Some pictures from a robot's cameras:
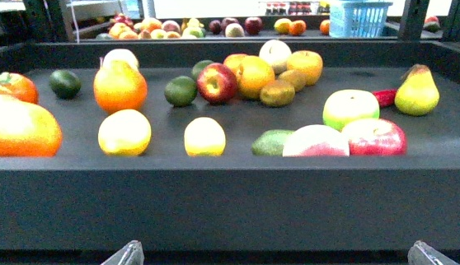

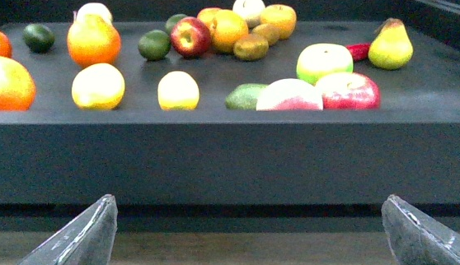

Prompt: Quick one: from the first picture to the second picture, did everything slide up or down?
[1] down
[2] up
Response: [2] up

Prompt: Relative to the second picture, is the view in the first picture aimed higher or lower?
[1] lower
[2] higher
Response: [2] higher

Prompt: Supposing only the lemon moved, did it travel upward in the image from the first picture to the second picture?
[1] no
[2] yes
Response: [2] yes

